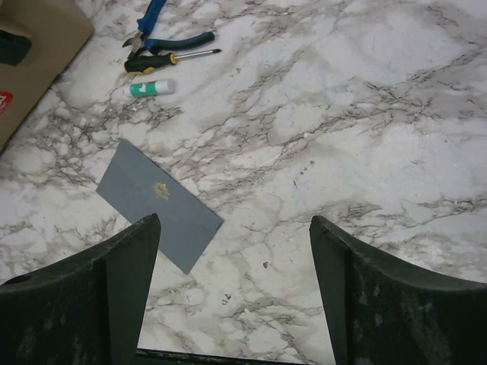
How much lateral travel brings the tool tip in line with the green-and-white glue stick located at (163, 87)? 11.7 centimetres left, more or less.
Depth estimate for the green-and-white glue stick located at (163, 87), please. Looks like 44.6 centimetres.
